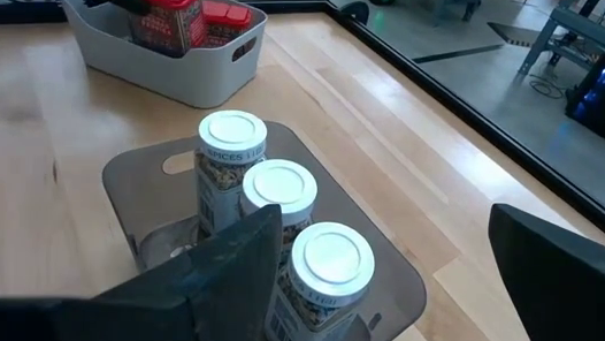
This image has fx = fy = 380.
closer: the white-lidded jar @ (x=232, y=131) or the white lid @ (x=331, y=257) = white lid
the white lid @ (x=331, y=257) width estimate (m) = 0.043
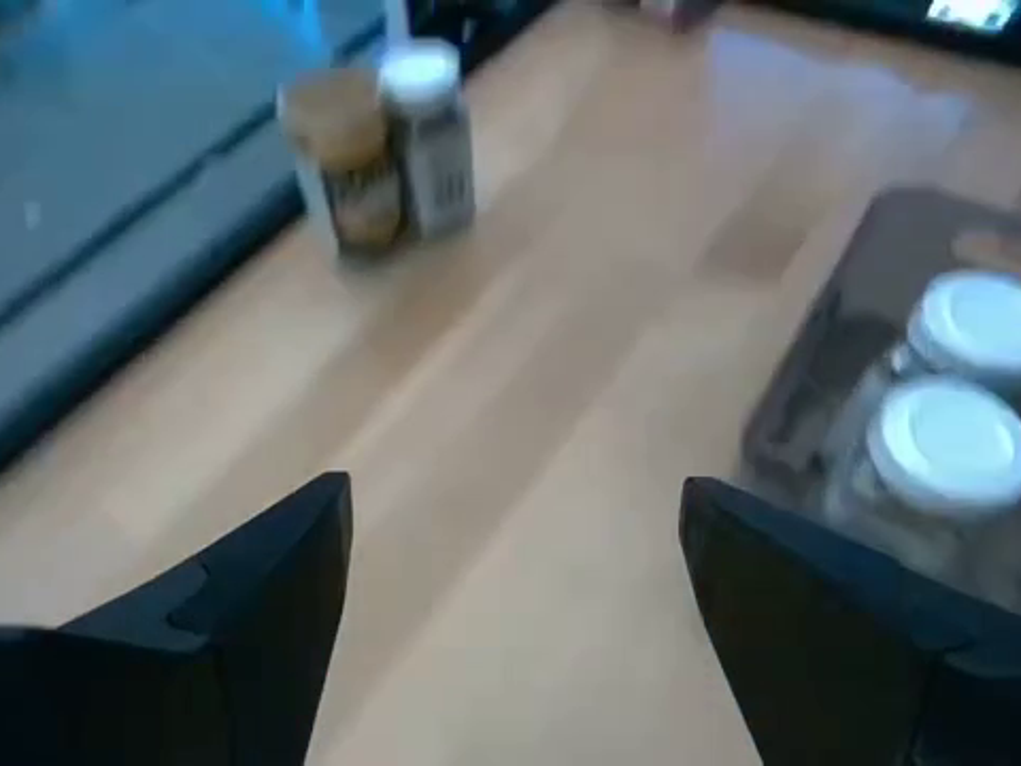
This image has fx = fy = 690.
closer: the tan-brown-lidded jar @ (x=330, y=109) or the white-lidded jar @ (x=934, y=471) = white-lidded jar
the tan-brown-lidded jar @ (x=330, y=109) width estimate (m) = 0.053
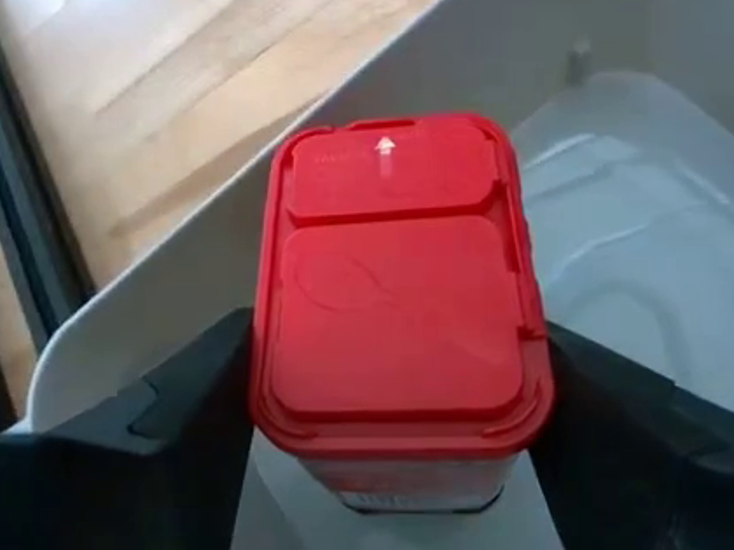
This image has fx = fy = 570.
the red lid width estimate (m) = 0.047
